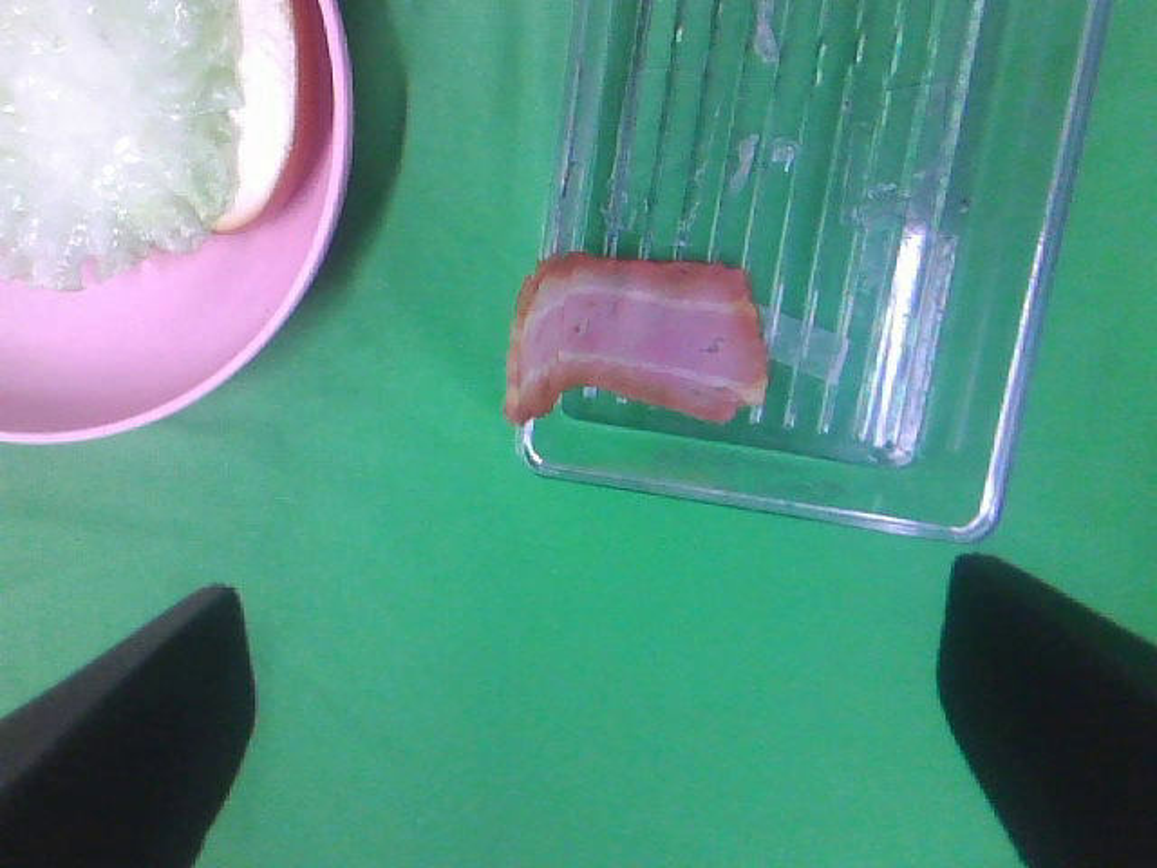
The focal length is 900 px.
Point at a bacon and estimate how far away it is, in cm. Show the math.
Position in the image: (653, 333)
Edge pixels: (636, 261), (636, 398)
Apparent span = 398 - 261 = 137 px
True span ≈ 4.4 cm
Distance = focal length × true span / apparent span = 900 × 4.4 / 137 = 28.9 cm
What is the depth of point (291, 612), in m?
0.318
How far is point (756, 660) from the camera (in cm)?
31.0
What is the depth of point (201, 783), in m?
0.106
